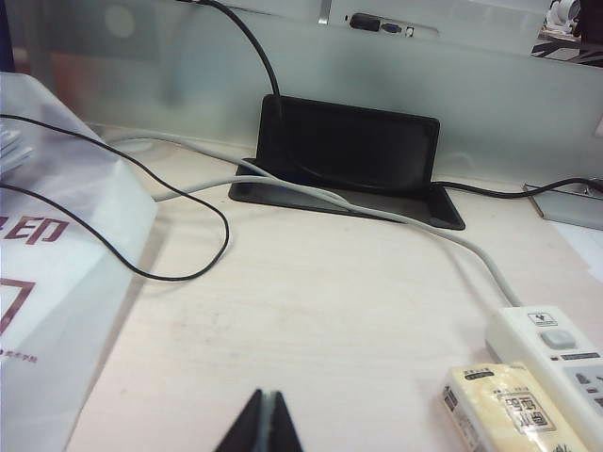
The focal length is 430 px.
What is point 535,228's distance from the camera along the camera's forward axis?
0.496m

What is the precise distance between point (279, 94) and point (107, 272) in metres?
0.292

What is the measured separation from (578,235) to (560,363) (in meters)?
0.284

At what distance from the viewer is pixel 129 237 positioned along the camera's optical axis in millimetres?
337

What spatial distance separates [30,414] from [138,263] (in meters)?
0.143

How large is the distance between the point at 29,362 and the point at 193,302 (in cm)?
10.8

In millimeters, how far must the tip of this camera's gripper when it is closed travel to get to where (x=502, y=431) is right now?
188

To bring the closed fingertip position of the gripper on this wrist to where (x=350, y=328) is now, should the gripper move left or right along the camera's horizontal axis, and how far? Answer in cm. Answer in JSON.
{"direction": "right", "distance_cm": 3.9}

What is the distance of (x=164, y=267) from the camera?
1.147 ft

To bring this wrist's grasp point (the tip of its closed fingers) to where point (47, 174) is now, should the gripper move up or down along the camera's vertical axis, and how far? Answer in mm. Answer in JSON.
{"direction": "up", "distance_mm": 83}

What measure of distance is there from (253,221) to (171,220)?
3.06 inches

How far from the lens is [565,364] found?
269mm

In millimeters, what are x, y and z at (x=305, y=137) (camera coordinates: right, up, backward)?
(-5, 111, -532)

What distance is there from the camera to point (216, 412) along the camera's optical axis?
0.247 meters

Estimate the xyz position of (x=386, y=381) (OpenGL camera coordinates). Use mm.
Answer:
(51, -102, -282)

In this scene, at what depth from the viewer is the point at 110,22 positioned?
50.4cm

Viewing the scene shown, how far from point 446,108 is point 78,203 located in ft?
1.431

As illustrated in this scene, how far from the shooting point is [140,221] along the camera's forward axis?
35.6 cm

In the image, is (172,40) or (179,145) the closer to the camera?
(172,40)

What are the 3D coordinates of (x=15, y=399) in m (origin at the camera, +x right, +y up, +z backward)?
(-0.154, -0.091, -0.224)

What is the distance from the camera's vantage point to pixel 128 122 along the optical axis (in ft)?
1.878

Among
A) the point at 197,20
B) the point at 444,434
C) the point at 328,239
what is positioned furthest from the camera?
the point at 197,20

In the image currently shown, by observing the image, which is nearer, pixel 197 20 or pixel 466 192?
pixel 197 20

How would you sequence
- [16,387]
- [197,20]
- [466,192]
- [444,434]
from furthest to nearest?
[466,192], [197,20], [444,434], [16,387]

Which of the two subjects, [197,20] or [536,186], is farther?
[536,186]

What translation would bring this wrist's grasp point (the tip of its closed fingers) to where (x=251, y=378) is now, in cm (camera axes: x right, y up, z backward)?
(-2.8, -5.8, -17.6)

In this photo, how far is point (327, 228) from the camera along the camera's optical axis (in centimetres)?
43.5
